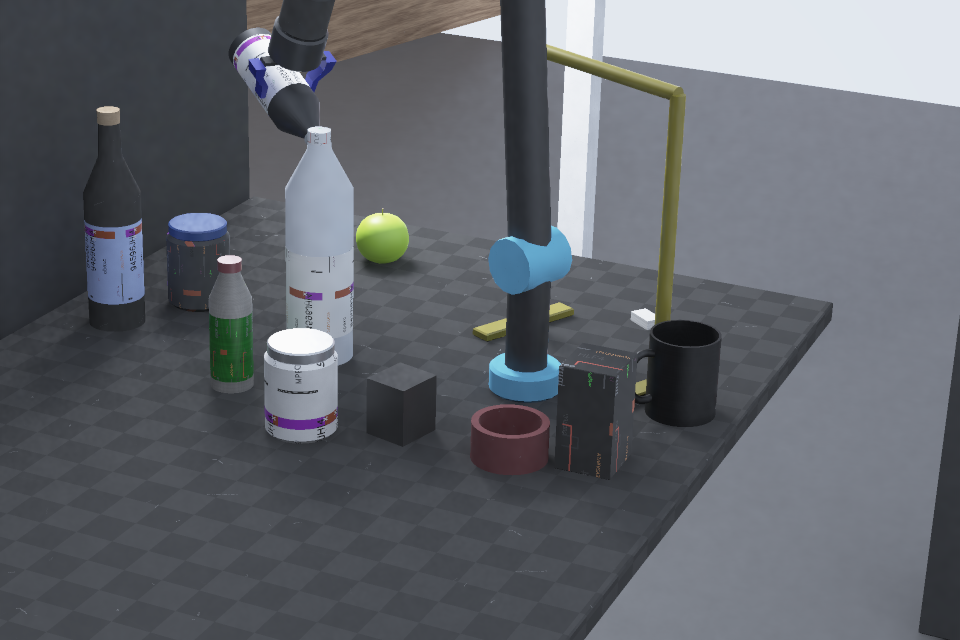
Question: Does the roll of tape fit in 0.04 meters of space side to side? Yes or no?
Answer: no

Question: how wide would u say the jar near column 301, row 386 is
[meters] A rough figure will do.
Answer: I'd say 0.1 meters.

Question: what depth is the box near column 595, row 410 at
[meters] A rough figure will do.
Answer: Around 2.3 meters.

